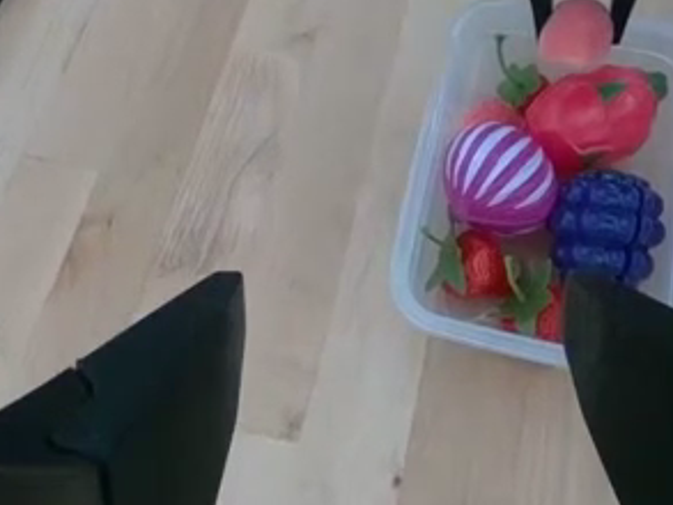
### Is the right half of the image free of the produce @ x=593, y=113?
no

### If this photo were rotated 90 degrees counterclockwise, would the magenta striped ball end up nearer the bottom or top?
top

